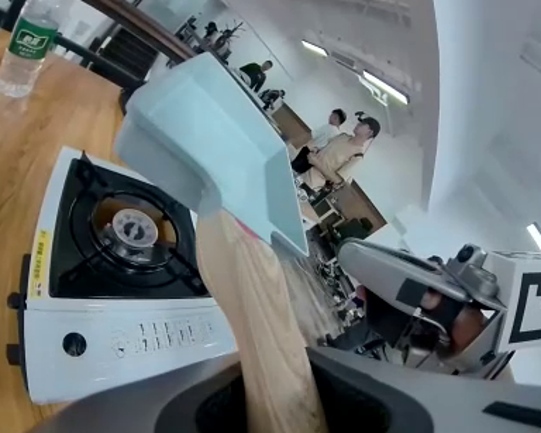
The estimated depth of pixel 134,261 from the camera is 24.0 centimetres.
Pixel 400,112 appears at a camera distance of 351.2 centimetres.
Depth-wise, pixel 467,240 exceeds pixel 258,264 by 278.4 centimetres.
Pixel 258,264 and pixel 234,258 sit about 1.1 centimetres from each other.
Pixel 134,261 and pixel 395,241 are 427.3 centimetres apart.
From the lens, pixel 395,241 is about 365.5 centimetres away.
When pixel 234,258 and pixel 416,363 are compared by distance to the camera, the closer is pixel 234,258.
